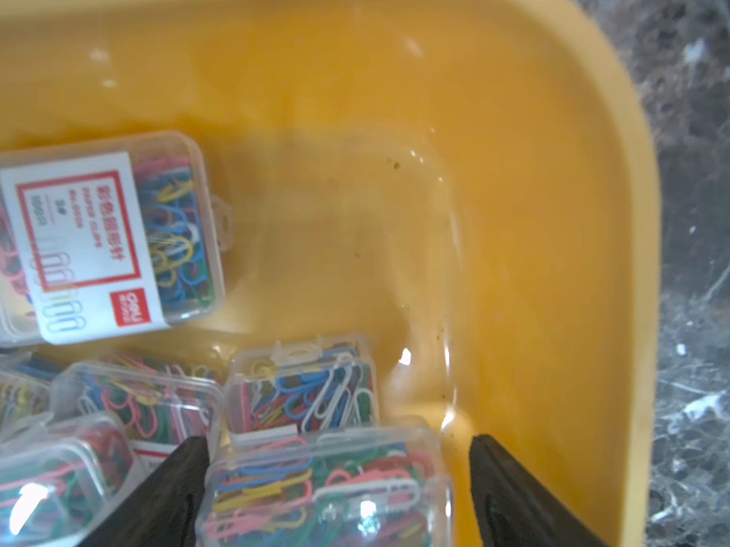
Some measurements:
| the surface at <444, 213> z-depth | 12 cm |
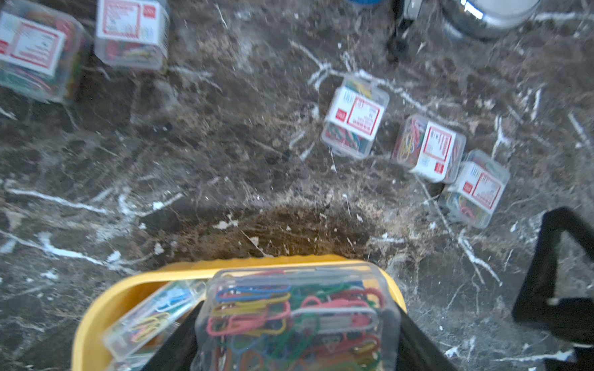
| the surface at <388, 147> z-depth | 26 cm |
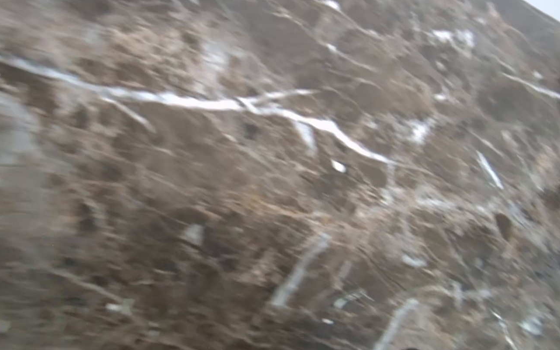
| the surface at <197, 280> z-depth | 11 cm |
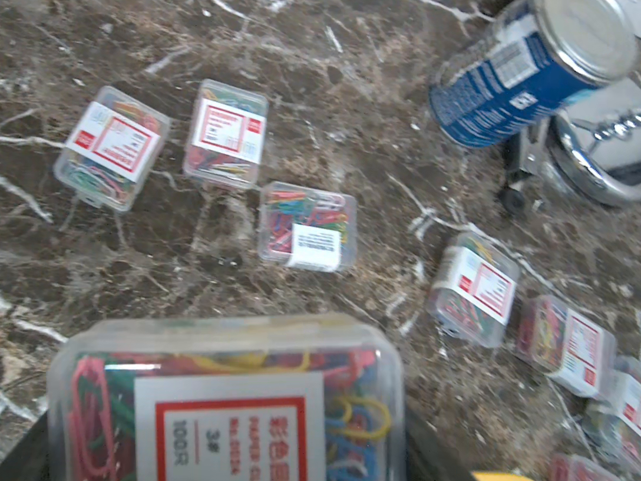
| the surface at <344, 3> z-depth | 37 cm |
